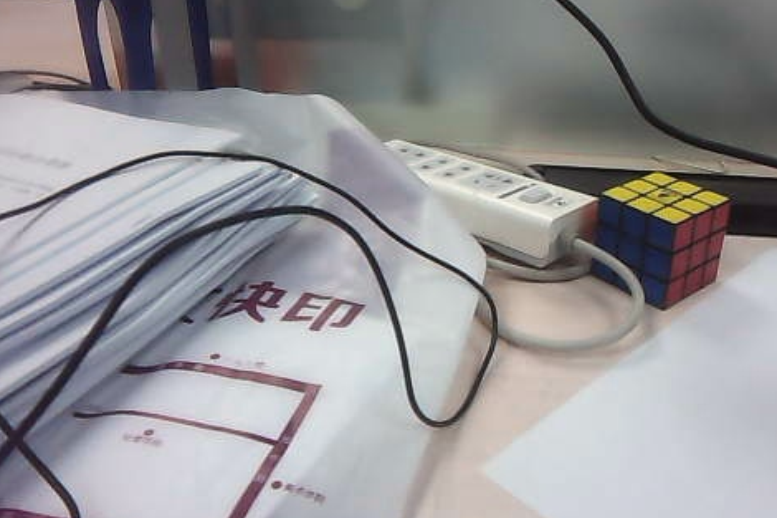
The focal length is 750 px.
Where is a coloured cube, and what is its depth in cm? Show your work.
Location: (663, 224)
Edge pixels: (597, 226), (720, 252)
Size in the image = √((720 - 597)² + (252 - 226)²) = 126 px
True size ≈ 7.7 cm
Distance = focal length × true size / size in the image = 750 × 7.7 / 126 = 45.8 cm
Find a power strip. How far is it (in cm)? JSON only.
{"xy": [528, 219], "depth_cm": 46.0}
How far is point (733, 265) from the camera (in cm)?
50.0
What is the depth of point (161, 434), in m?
0.309
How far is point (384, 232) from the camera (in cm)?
43.1
